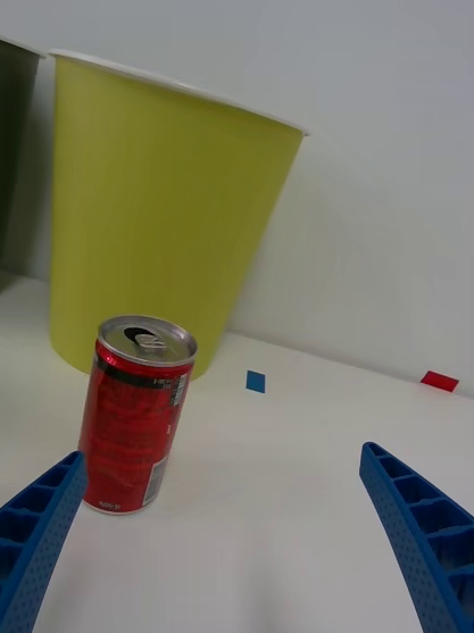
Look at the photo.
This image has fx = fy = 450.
Let me know how far beyond the red can at (133, 415) point (65, 128) sits along the viewing direction. Measure in cm. Leave out the unit.
Answer: 9.0
Let me know how far beyond point (306, 527) point (449, 389) sits along the viewing direction. Measure in cm. Leave out the unit.
Answer: 28.1
Let me know how far beyond point (204, 464) point (367, 367) sits along the viewing direction. Measure in cm. Leave out the unit.
Answer: 24.5
Let me know how far beyond point (452, 438) point (460, 379) sits along the viewing direction. Measure in cm. Leave out the unit.
Answer: 10.7
Length of the straight line joining the red can at (133, 415) and point (452, 438)? Measure in cm. Leave out the unit.
Answer: 36.6
Based on this photo, what's the distance between point (449, 389) and point (65, 128)? Measure in cm. Leave out the unit.
Answer: 51.6
Length of the straight line joining point (367, 367) and point (204, 464)? Measure in cm. Leave out the unit.
Answer: 31.0
